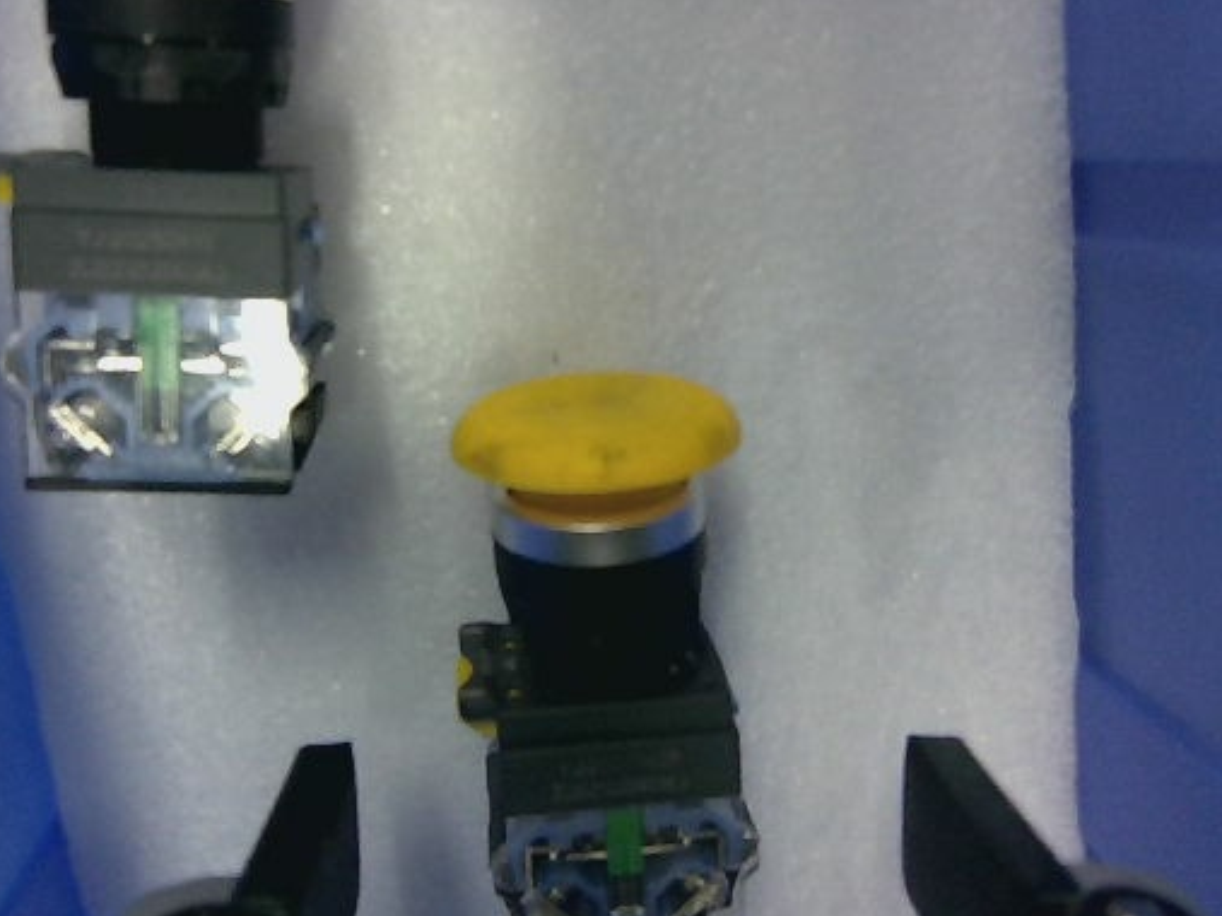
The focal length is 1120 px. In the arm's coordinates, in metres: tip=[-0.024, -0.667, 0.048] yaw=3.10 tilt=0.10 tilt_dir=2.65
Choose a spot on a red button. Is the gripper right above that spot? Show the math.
Red button: pixel (165, 165)
Where the gripper would land: (624, 785)
Offset right in the picture ≈ -0.057 m
Offset up in the picture ≈ 0.088 m
Picture right, in the arm's axes = (cos(yaw), sin(yaw)) = (cos(3.10), sin(3.10)) = (-0.999, 0.042)
Picture up, in the arm's axes = (-sin(yaw), cos(yaw)) = (-0.042, -0.999)
Move = offset right · picture right + offset up · picture up = -0.057 · (-0.999, 0.042) + 0.088 · (-0.042, -0.999) = (0.053, -0.090) m
New position = tip + move = (-0.024, -0.667) + (0.053, -0.090) = (0.029, -0.757) m
Distance to move = √(0.053² + (-0.090)²) = 0.104 m
Lined up (within 0.02 m)? 0.104 ≥ 0.02, so no
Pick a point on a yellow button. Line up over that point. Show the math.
Yellow button: pixel (601, 625)
Where the gripper would land: (624, 785)
Offset right in the picture ≈ -0.004 m
Offset up in the picture ≈ 0.026 m
Picture right, in the arm's axes = (cos(yaw), sin(yaw)) = (cos(3.10), sin(3.10)) = (-0.999, 0.042)
Picture up, in the arm's axes = (-sin(yaw), cos(yaw)) = (-0.042, -0.999)
Move = offset right · picture right + offset up · picture up = -0.004 · (-0.999, 0.042) + 0.026 · (-0.042, -0.999) = (0.003, -0.026) m
New position = tip + move = (-0.024, -0.667) + (0.003, -0.026) = (-0.021, -0.693) m
Distance to move = √(0.003² + (-0.026)²) = 0.026 m
Lined up before the move (within 0.02 m)? 0.026 ≥ 0.02, so no
